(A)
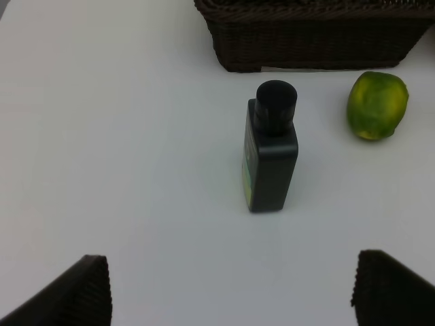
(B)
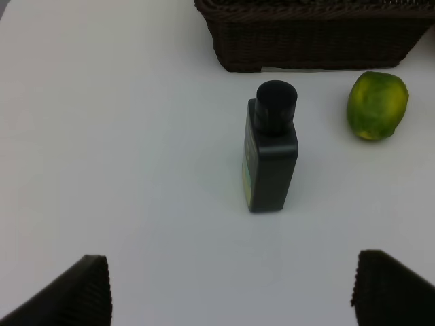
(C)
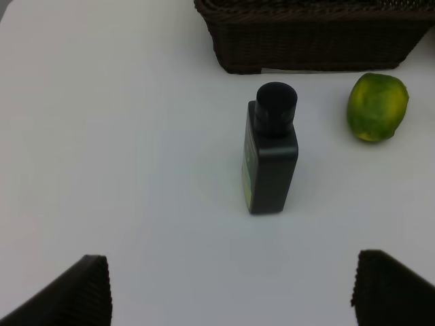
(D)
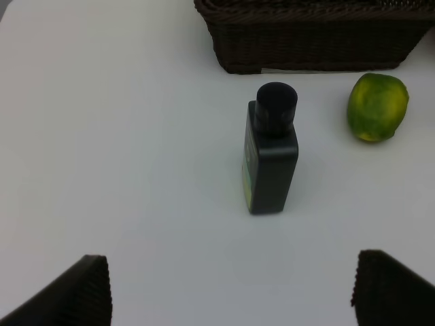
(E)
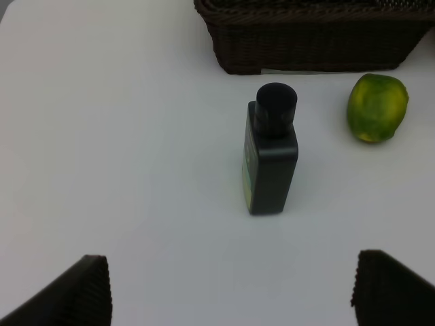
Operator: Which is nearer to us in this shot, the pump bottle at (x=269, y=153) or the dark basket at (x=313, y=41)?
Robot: pump bottle
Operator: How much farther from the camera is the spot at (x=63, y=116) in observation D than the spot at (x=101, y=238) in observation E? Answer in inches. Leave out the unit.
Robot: 3.6
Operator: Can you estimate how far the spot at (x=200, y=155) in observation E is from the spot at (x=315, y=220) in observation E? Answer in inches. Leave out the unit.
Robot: 5.6
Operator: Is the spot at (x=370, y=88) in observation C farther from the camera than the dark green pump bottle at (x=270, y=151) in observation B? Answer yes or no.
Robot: yes
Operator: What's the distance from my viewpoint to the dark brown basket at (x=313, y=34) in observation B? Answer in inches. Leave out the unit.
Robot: 18.7
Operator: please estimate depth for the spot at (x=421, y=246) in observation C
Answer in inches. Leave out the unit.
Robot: 15.6
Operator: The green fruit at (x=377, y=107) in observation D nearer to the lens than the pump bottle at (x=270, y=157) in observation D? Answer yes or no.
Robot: no
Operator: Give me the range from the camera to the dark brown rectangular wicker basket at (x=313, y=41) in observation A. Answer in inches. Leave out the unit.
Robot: 19.1
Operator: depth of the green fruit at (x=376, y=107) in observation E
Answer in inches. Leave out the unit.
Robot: 17.1
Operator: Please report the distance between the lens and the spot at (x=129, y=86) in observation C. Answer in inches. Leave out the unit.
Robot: 20.4
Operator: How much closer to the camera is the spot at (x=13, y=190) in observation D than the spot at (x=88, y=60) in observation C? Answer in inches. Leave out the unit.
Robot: 4.8
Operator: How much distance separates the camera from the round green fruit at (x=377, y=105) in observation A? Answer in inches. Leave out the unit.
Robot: 17.1
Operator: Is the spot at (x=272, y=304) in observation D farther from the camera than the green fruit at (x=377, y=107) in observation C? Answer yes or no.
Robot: no
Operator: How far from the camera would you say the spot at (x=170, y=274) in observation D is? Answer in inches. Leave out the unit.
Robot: 14.8
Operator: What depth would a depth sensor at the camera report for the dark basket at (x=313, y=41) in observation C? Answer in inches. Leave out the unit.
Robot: 19.0
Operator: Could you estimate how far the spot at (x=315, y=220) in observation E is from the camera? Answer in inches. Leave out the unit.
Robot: 16.1
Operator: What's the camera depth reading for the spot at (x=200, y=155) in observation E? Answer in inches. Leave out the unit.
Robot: 18.0
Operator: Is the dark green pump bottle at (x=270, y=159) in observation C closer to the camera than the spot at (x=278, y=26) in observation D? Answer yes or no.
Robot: yes
